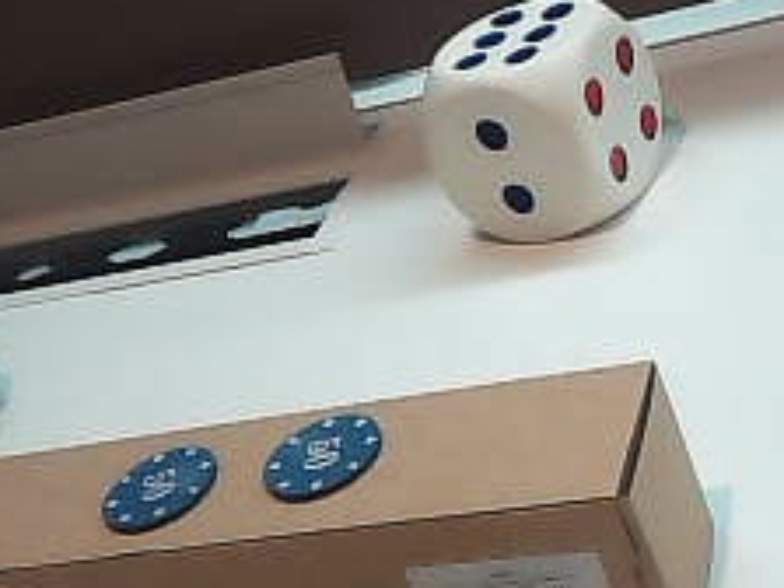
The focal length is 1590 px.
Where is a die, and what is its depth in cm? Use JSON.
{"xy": [544, 106], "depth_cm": 66.1}
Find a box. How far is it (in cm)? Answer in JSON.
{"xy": [523, 540], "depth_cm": 44.7}
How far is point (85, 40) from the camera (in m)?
0.898
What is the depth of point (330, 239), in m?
0.783
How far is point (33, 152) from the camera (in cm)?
91.7
